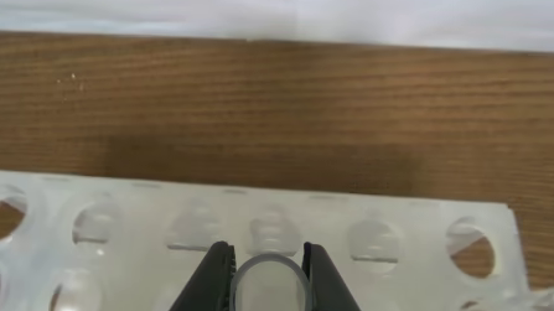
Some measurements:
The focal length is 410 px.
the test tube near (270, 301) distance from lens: 7.6cm
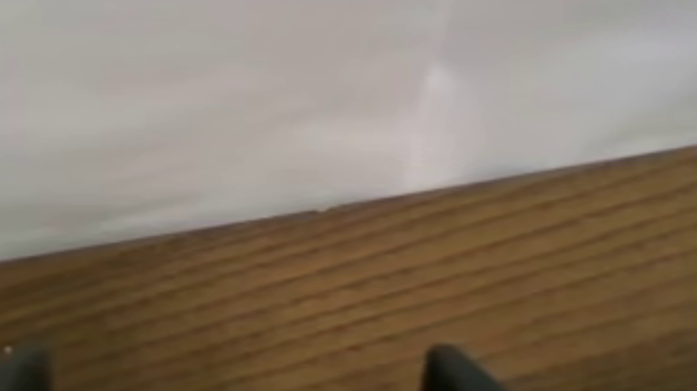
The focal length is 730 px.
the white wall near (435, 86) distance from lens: 26.3cm
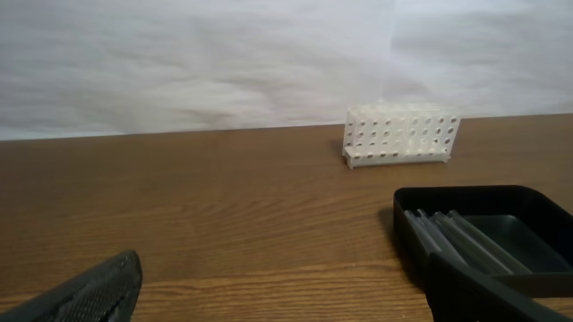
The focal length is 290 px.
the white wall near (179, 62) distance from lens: 55.8cm
